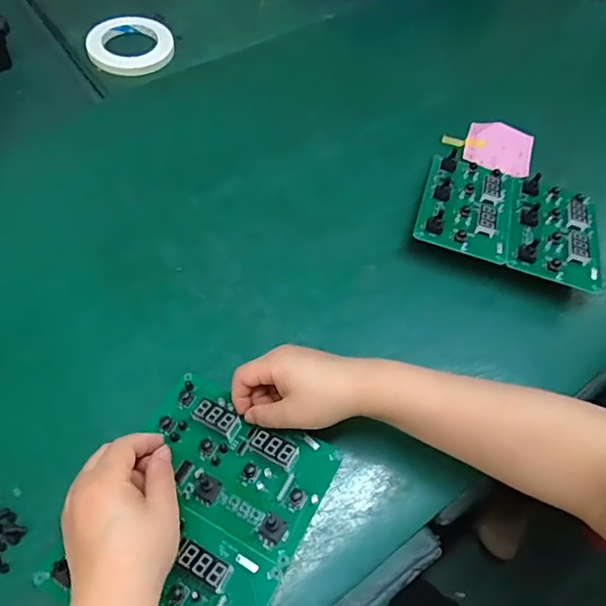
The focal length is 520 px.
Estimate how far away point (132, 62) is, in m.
0.722
